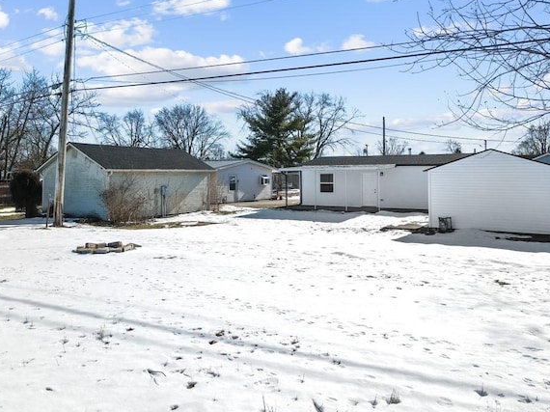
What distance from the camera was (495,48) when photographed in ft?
11.9

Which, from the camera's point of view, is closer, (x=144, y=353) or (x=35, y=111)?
(x=144, y=353)

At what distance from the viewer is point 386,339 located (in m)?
4.94

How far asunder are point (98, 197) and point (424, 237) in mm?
14851

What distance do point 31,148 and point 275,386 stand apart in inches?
1693

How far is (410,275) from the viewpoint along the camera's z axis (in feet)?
28.6

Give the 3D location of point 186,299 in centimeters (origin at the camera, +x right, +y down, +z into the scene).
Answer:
(-137, 145, 653)

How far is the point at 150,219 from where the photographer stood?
21049mm

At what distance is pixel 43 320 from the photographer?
5.40 meters

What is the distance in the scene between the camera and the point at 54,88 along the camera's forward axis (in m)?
17.2

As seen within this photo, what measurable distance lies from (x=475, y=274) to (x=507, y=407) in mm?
5951

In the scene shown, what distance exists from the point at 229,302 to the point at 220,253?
15.6 ft

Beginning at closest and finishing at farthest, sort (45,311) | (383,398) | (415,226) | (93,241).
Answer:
(383,398)
(45,311)
(93,241)
(415,226)

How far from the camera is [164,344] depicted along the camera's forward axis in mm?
4610

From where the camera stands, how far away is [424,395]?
3.53m

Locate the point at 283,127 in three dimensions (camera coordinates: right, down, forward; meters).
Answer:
(0.85, -8.02, 42.51)

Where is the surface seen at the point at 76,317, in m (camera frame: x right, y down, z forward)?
(-2.59, 1.46, 5.51)

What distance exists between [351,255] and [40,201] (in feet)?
59.7

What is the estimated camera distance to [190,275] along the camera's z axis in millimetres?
8359

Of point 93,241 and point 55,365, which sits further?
point 93,241

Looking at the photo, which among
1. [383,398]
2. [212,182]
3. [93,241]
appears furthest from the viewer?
[212,182]

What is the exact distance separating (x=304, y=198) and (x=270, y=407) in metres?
24.0
